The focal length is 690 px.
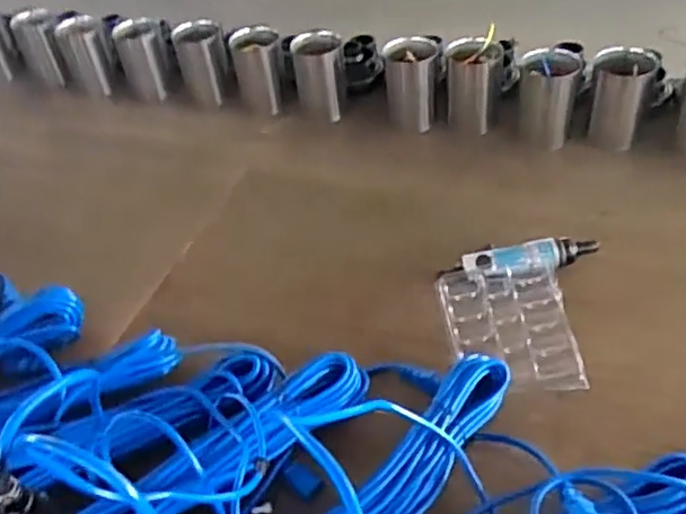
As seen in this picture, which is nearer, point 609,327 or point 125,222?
point 609,327

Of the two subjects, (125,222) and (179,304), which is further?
(125,222)

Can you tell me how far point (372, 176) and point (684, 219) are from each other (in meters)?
0.444

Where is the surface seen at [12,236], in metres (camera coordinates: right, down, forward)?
(-0.552, -0.035, 1.149)

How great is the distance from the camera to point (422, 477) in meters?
0.674

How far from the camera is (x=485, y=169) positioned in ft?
3.536

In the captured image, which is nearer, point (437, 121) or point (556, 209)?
point (556, 209)

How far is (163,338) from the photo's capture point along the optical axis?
83.1 centimetres

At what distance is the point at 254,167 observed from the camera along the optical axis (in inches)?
43.48

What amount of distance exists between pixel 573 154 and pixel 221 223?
57.2 centimetres

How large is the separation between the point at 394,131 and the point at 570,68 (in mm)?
318

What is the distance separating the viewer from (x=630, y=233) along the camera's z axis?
941 millimetres

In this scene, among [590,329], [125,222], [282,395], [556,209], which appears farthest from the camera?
[125,222]

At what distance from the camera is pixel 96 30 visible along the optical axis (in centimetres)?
143.1

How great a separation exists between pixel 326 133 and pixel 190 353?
54.6cm

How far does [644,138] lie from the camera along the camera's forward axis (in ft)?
3.678

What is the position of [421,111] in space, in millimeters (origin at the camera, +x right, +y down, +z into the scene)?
(137, -256, 1205)

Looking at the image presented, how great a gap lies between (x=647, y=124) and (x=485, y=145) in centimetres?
25.8

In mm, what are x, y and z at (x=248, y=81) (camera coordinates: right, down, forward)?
(-179, -333, 1307)

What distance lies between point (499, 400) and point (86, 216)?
2.544 ft

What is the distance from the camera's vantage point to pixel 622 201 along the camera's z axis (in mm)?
990

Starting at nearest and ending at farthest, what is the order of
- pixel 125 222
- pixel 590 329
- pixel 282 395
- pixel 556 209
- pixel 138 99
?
pixel 282 395 < pixel 590 329 < pixel 556 209 < pixel 125 222 < pixel 138 99

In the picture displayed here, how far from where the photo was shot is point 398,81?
1.186 m
